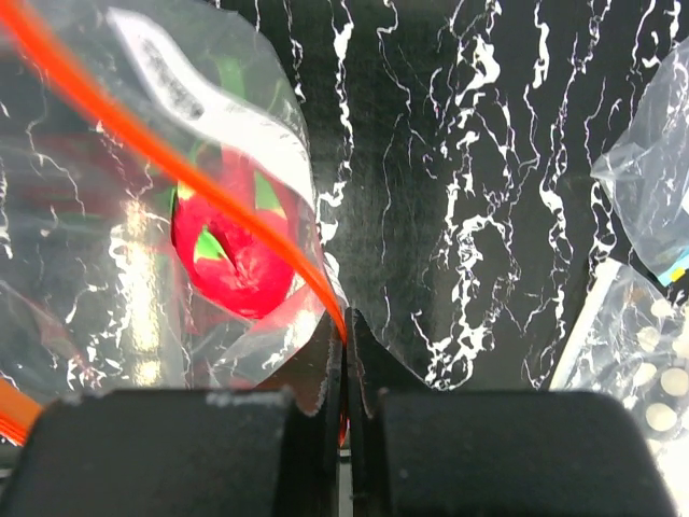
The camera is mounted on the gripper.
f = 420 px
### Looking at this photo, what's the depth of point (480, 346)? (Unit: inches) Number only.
16.8

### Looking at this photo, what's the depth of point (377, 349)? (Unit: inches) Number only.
4.1

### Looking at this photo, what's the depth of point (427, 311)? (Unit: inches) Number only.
16.1

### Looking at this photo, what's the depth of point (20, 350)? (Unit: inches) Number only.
14.2

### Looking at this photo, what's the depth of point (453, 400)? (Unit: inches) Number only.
1.3

